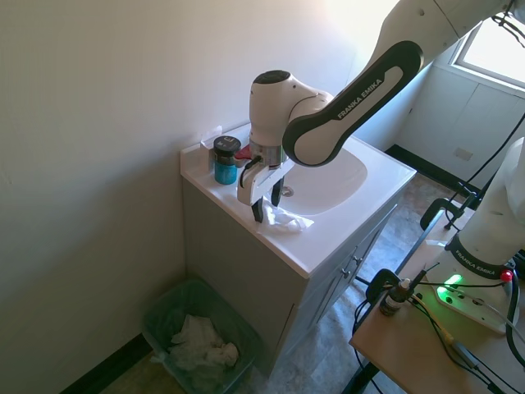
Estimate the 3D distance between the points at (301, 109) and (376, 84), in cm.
13.8
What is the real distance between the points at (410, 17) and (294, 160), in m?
0.273
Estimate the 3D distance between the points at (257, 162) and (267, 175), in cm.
4.6
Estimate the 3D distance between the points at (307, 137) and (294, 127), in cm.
2.9
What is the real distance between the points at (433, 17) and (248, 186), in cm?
41.3
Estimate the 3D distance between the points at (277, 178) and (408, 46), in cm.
38.3
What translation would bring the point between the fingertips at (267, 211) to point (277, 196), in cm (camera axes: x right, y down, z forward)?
2.7, -3.8, 0.2
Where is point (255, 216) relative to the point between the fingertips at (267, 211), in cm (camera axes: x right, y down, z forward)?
-2.8, 1.0, -4.0
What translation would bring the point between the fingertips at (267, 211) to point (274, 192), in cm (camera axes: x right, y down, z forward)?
1.9, -4.8, 0.1
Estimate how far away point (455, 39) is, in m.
0.492
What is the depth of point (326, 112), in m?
0.523
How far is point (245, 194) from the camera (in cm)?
68.0
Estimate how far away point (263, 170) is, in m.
0.686
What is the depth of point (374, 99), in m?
0.504
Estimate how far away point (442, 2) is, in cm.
45.2
